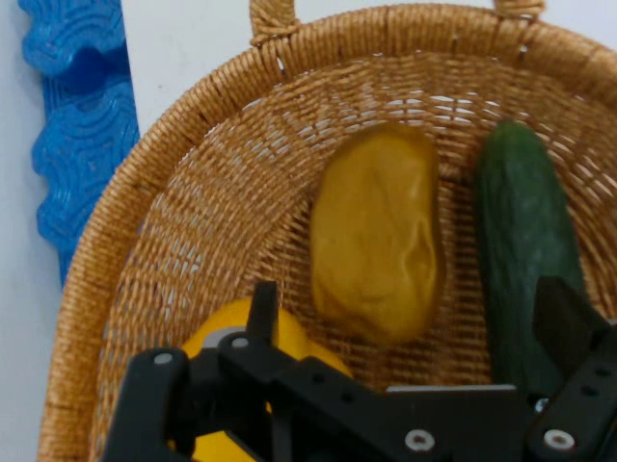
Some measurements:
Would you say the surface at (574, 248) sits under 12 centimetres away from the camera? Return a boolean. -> False
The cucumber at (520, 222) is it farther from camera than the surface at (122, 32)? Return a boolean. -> False
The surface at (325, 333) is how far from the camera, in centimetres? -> 28.5 centimetres.
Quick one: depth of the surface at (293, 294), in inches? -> 11.6 inches.
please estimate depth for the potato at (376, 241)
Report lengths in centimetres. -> 23.2 centimetres.
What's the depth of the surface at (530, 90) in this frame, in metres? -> 0.235 metres.
